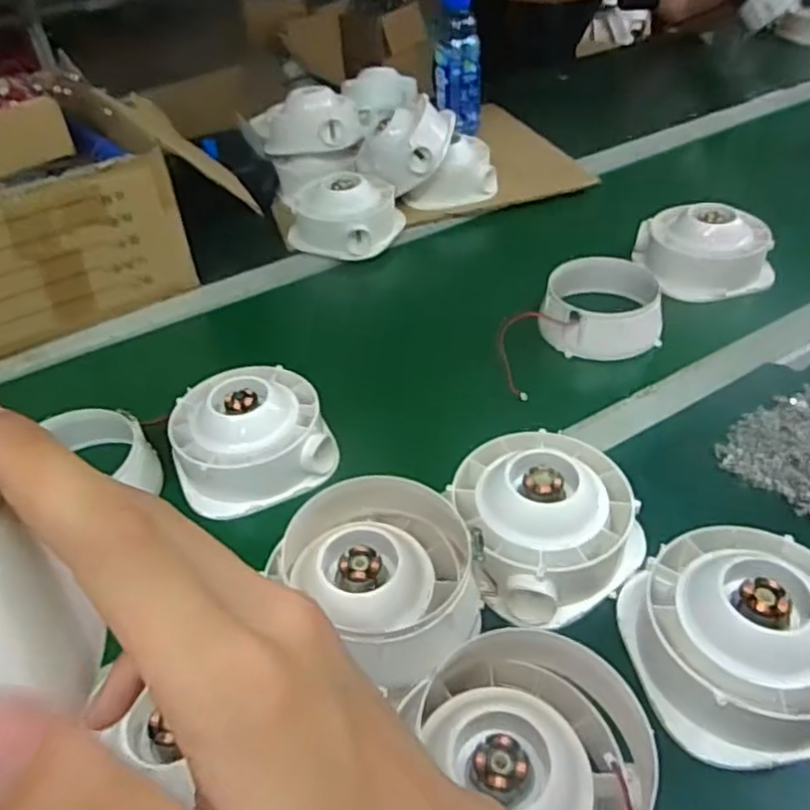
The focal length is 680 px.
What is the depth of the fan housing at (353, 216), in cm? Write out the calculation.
Endpoints: (290, 225), (405, 225)
True span ≈ 15.0 cm
Apparent span = 405 − 290 = 115 px
Depth = focal length × true span / apparent span = 680 × 15.0 / 115 = 88.7 cm
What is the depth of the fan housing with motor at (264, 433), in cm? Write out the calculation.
Endpoints: (174, 465), (321, 410)
True span ≈ 13.9 cm
Apparent span = √((321 − 174)² + (465 − 410)²) = 157 px
Depth = focal length × true span / apparent span = 680 × 13.9 / 157 = 60.2 cm
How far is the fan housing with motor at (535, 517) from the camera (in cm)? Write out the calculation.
Endpoints: (548, 431), (550, 630)
True span ≈ 14.6 cm
Apparent span = √((550 − 548)² + (630 − 431)²) = 199 px
Depth = focal length × true span / apparent span = 680 × 14.6 / 199 = 49.9 cm
